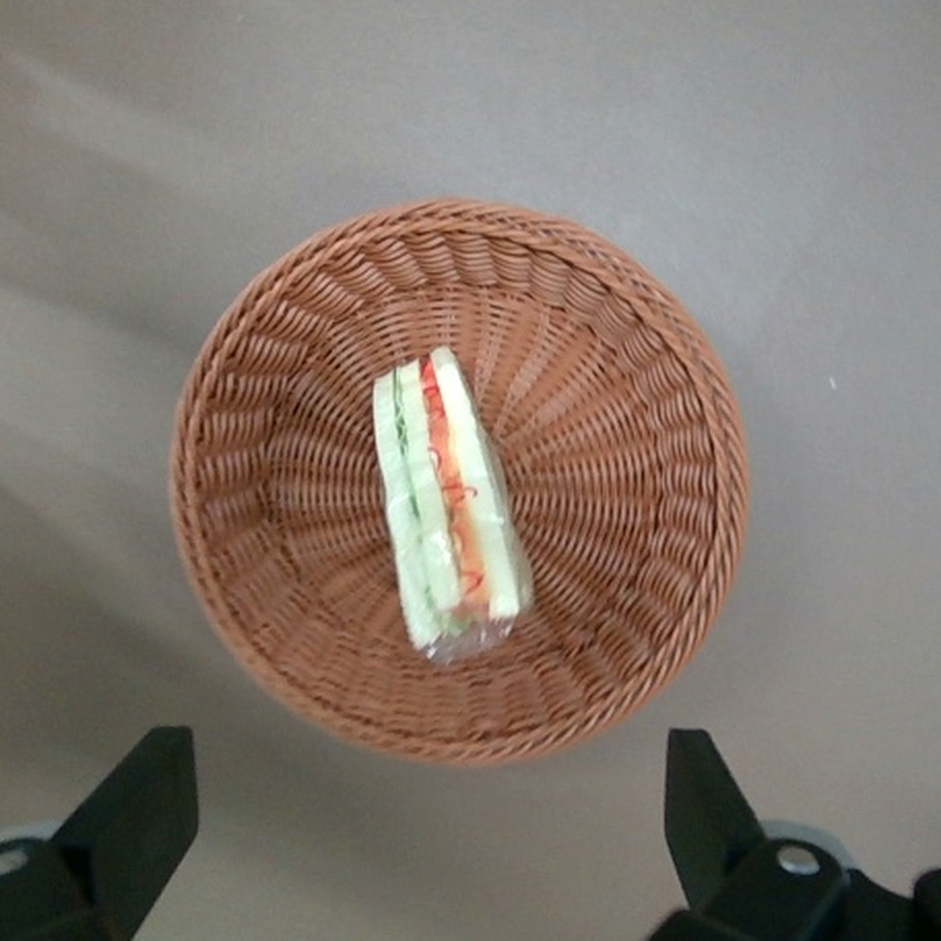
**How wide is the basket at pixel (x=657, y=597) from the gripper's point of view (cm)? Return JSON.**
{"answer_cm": 29.0}

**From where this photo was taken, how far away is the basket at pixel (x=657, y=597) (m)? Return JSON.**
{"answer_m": 0.432}

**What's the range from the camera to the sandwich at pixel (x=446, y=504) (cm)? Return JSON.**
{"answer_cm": 36.5}

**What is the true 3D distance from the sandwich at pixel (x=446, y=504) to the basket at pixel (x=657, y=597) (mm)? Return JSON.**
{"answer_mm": 139}

